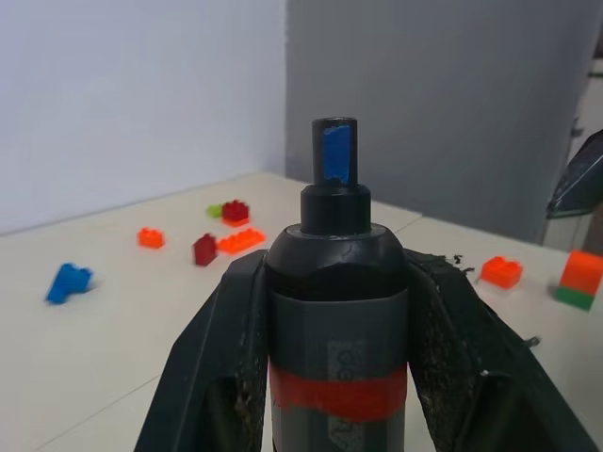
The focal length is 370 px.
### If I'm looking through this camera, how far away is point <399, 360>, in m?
Around 0.081 m

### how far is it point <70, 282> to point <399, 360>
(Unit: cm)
Around 41.1 cm

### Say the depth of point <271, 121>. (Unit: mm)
Around 914 mm

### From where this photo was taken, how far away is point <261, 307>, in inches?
Around 3.1 in

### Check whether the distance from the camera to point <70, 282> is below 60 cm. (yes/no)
Yes

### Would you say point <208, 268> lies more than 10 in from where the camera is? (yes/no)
Yes

